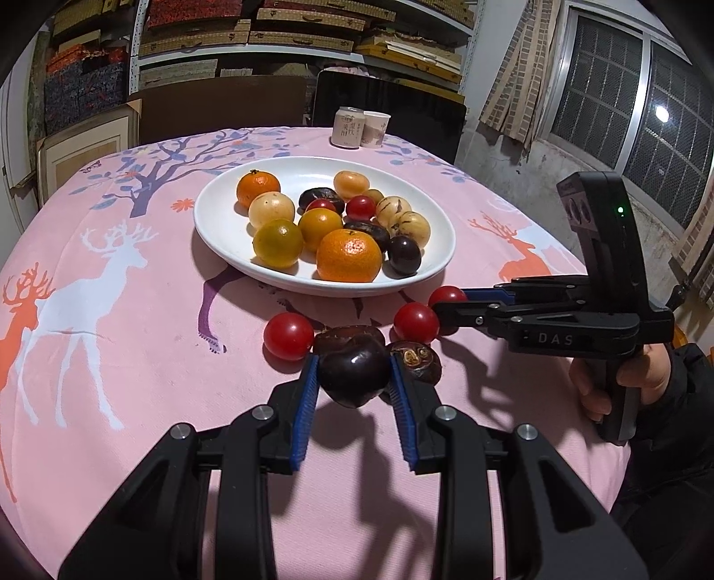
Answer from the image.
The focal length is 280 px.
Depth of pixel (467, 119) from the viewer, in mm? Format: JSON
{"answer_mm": 1485}
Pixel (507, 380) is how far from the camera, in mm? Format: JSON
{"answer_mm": 180}
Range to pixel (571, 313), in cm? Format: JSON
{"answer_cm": 11.8}
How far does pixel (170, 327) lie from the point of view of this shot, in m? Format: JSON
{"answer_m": 0.158}
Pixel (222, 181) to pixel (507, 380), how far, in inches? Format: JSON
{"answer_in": 13.0}
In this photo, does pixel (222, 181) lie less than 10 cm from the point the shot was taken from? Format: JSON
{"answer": false}
